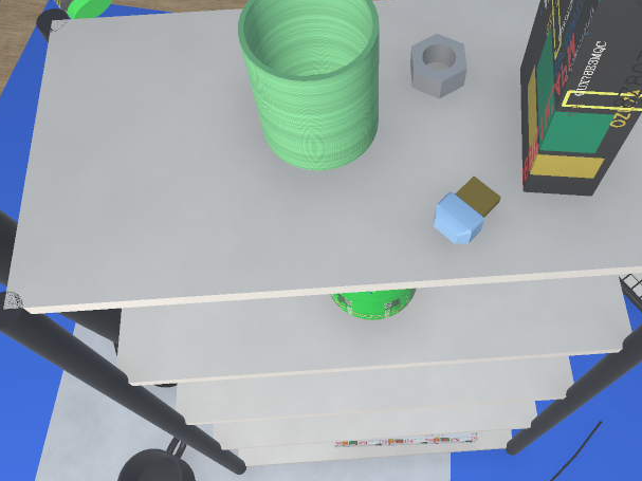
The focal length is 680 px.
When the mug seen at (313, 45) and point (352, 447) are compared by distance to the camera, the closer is the mug seen at (313, 45).
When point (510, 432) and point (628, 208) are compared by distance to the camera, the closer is point (628, 208).
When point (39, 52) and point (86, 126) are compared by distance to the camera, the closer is point (86, 126).
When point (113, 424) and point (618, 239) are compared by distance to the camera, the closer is point (618, 239).
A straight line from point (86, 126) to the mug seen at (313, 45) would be 0.147 metres long.
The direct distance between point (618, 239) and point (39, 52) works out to 1.288 metres.
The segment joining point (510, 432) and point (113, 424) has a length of 0.593 metres.
